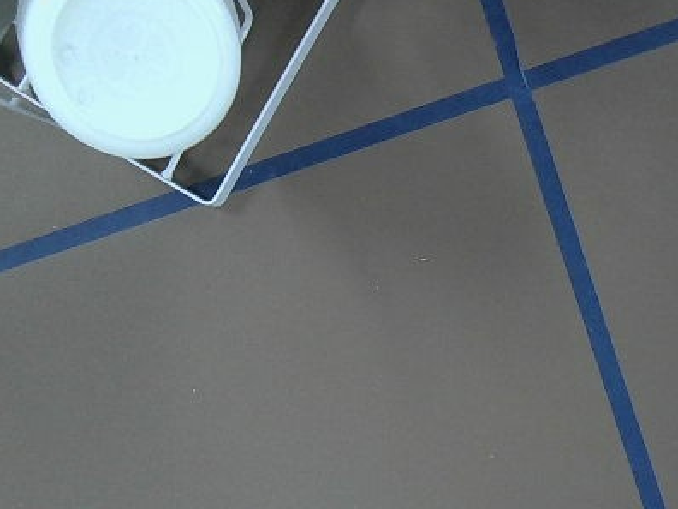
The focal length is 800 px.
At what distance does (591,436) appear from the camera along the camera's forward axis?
37.1 cm

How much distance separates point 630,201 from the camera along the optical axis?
1.210ft

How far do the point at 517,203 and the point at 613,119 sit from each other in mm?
59

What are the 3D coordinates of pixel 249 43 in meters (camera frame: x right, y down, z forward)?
(-0.042, -0.099, 0.390)

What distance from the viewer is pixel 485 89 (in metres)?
0.38

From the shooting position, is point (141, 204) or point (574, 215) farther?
point (141, 204)

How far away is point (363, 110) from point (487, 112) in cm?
5.8

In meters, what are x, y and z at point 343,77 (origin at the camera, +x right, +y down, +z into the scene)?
(0.002, -0.083, 0.386)

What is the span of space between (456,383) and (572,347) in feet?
0.19

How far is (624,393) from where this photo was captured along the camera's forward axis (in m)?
0.37

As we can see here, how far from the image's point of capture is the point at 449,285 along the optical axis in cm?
37.9

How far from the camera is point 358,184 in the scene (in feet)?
1.26

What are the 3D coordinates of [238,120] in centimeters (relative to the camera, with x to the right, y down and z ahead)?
(-4.7, -6.3, 39.1)

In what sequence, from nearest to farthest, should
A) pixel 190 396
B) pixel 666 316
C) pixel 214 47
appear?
1. pixel 214 47
2. pixel 666 316
3. pixel 190 396

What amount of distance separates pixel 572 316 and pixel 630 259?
0.126ft

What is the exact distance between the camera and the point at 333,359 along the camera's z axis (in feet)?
1.27

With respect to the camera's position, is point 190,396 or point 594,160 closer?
point 594,160

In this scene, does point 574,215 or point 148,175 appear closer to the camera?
point 574,215

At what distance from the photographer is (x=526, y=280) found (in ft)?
1.23

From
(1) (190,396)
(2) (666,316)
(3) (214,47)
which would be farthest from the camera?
(1) (190,396)

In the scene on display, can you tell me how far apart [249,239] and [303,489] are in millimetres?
125

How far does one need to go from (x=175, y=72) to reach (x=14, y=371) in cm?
23.8

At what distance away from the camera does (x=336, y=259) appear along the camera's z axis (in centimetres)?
38.6
